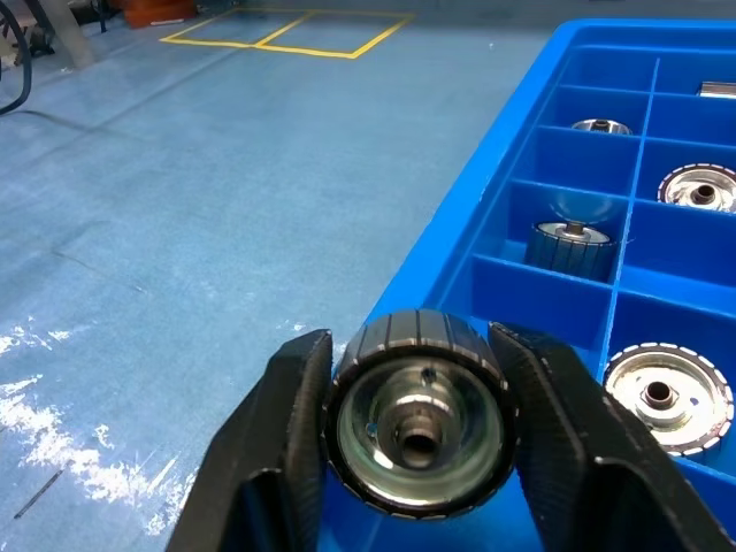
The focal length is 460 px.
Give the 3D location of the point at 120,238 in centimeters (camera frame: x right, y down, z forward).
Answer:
(-15.6, -2.6, 28.4)

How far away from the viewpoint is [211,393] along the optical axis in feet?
0.624

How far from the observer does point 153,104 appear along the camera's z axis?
0.453 metres

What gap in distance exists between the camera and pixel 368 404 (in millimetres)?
86

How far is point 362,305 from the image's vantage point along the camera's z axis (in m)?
0.218

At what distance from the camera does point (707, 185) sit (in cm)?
19.9

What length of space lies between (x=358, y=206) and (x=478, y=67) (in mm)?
238

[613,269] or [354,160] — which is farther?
[354,160]

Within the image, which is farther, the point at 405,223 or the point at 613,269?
the point at 405,223

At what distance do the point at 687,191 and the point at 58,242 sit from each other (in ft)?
1.171

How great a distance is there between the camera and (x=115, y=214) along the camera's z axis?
1.008ft

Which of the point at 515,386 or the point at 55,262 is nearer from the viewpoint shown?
the point at 515,386

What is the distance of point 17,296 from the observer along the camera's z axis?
0.254 meters

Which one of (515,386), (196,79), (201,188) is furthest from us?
(196,79)

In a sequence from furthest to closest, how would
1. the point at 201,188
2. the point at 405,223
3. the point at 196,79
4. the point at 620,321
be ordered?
the point at 196,79, the point at 201,188, the point at 405,223, the point at 620,321

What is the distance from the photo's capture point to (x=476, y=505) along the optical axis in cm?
8.4

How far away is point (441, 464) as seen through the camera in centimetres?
8.2

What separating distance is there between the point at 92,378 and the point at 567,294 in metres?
0.205

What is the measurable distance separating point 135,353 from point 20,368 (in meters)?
0.057

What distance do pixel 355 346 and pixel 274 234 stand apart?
18.9cm

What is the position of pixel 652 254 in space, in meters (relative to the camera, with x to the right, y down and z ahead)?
(0.126, -0.011, 0.197)

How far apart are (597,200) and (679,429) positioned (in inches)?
4.04

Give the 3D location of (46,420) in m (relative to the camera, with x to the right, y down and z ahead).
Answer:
(-0.136, 0.060, 0.190)
